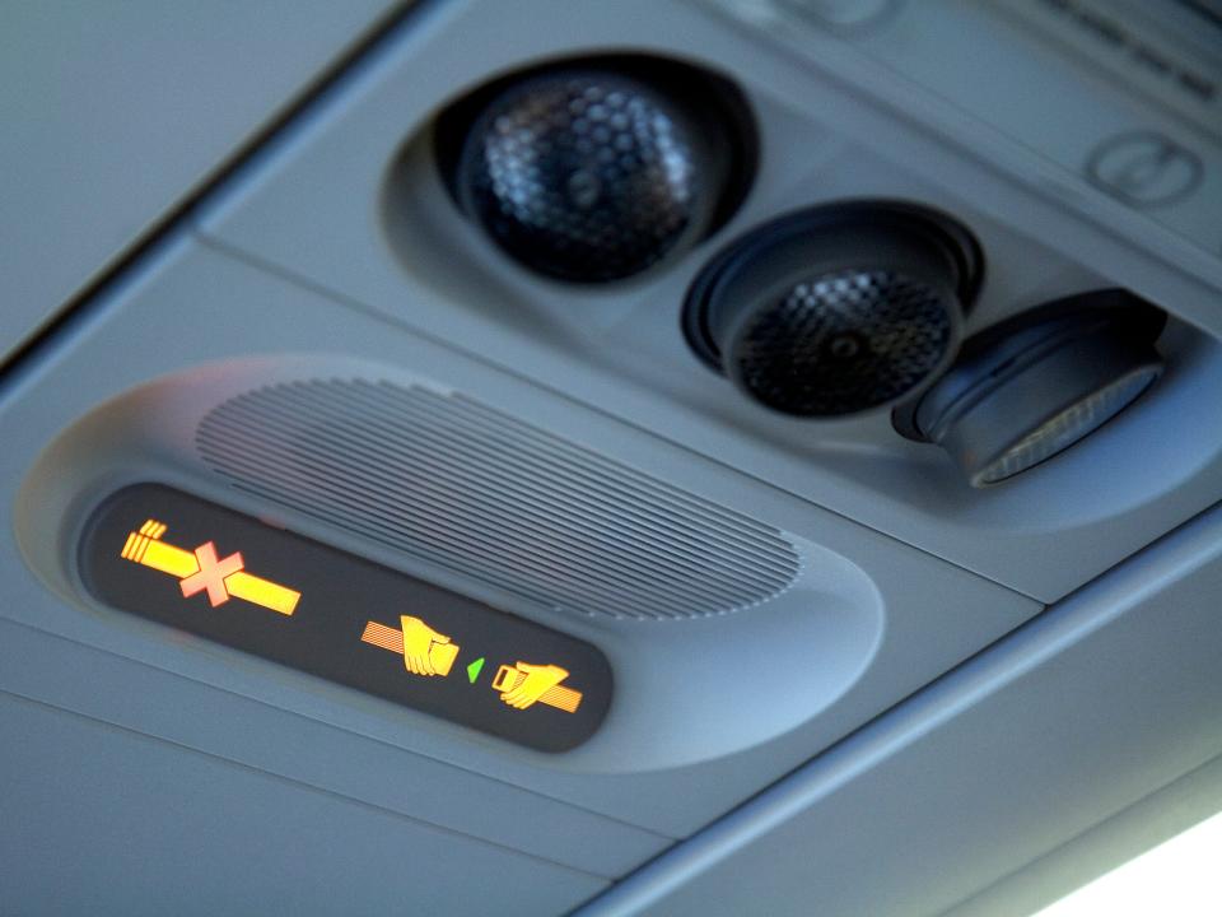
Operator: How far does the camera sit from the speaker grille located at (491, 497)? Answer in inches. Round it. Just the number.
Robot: 14
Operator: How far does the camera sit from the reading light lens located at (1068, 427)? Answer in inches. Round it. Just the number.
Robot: 13
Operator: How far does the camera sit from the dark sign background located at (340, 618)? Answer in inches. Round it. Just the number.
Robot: 14
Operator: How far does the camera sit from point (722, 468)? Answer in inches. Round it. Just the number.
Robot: 13
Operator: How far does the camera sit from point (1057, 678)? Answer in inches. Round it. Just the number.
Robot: 14
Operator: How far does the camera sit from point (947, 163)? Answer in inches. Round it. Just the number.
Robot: 11
